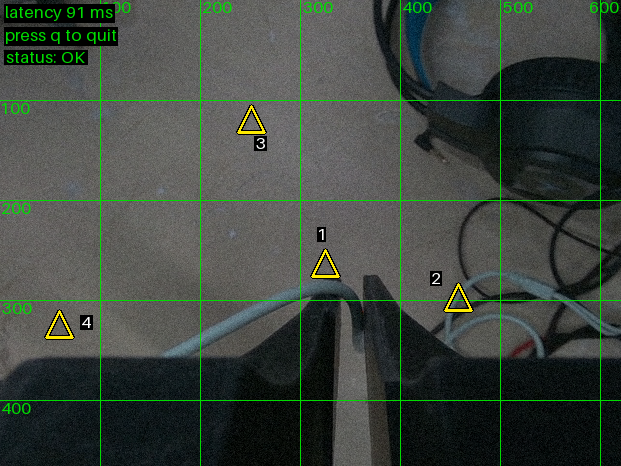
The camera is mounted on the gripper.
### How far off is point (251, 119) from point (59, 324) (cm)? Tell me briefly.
As the crow flies, point (59, 324) to point (251, 119) is 24.4 centimeters.

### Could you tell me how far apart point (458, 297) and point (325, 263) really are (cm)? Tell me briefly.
The distance from point (458, 297) to point (325, 263) is 10.1 centimeters.

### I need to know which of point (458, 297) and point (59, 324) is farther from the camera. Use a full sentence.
As for point (458, 297) and point (59, 324), the farther away is point (59, 324).

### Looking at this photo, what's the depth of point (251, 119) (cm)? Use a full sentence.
The distance between the camera and point (251, 119) comes out to 33.8 centimeters.

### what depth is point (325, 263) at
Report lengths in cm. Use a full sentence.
From where the picture was taken, point (325, 263) is about 32.0 centimeters away.

